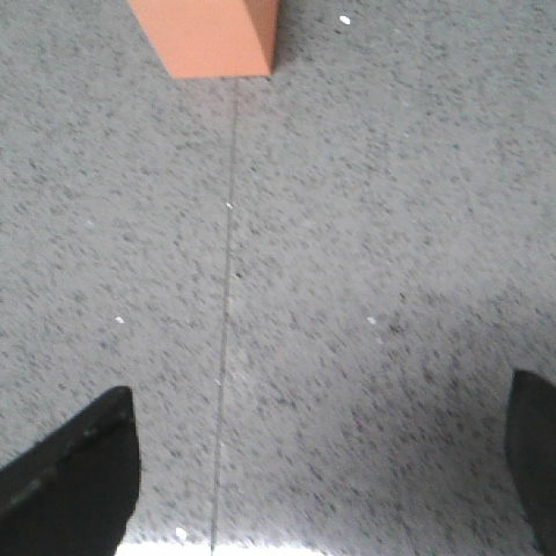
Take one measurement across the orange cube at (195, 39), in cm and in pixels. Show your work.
Real span ≈ 6.9 cm
Opposite edges: (150, 39), (275, 39)
Span in pixels = 275 - 150 = 125 px
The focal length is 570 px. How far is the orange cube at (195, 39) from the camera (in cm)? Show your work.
Distance = focal length · real span / span in pixels = 570 · 6.9 / 125 = 31.5 cm
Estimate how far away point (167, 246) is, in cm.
30.4
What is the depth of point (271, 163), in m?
0.313
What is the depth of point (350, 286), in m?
0.282
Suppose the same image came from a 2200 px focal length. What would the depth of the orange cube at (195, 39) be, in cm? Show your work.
Distance = focal length · real span / span in pixels = 2200 · 6.9 / 125 = 121.4 cm
